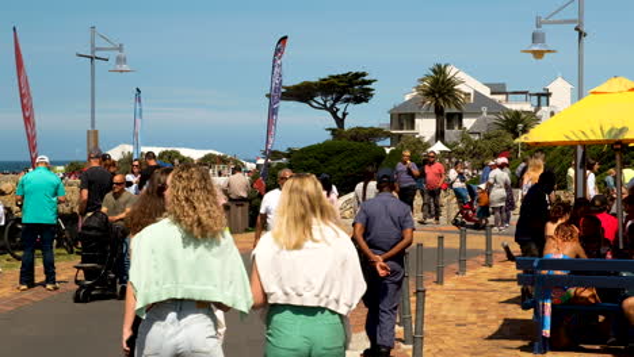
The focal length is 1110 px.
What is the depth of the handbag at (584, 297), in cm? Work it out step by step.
Edge pixels: (571, 300), (601, 300)
Actual span ≈ 25.9 cm
Span in pixels = 601 − 571 = 30 px
Depth = focal length × actual span / span in pixels = 1110 × 25.9 / 30 = 958.3 cm
